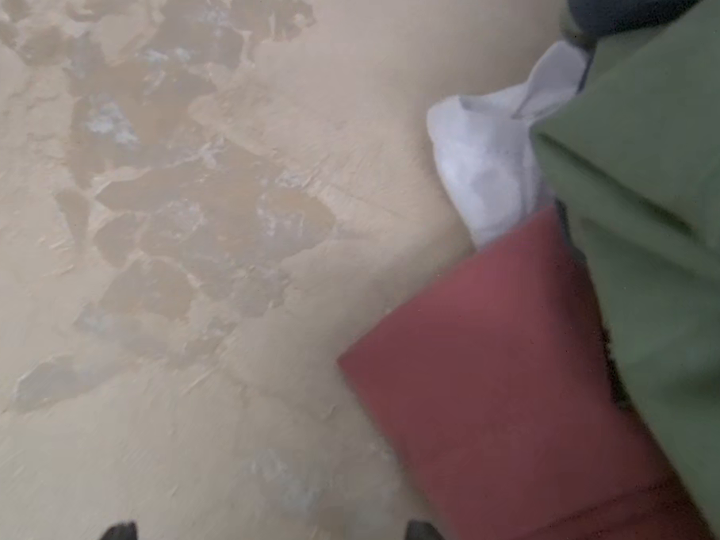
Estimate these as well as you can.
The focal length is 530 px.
From the lens, pixel (331, 511) is about 16 centimeters away.
From the lens, pixel (21, 163) is about 18 centimeters away.
From the lens, pixel (175, 68) is about 19 centimeters away.
From the lens, pixel (622, 168) is about 11 centimeters away.
From the lens, pixel (289, 161) is about 19 centimeters away.
From the lens, pixel (430, 530) is about 9 centimeters away.
The photo places pixel (505, 38) at a depth of 22 centimeters.
The estimated distance from pixel (289, 161) to pixel (21, 163) is 10 centimeters.
